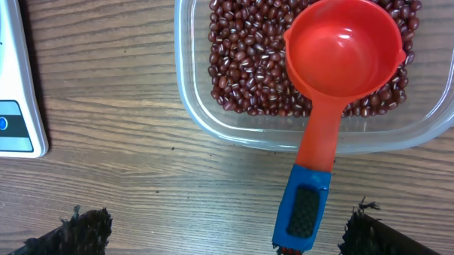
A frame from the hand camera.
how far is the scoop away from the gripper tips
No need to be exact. 129 millimetres.
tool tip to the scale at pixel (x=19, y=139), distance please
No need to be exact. 270 millimetres.
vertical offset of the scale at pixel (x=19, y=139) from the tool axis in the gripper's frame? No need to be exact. Down: 38 millimetres.
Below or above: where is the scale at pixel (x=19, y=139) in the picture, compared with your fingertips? Above.
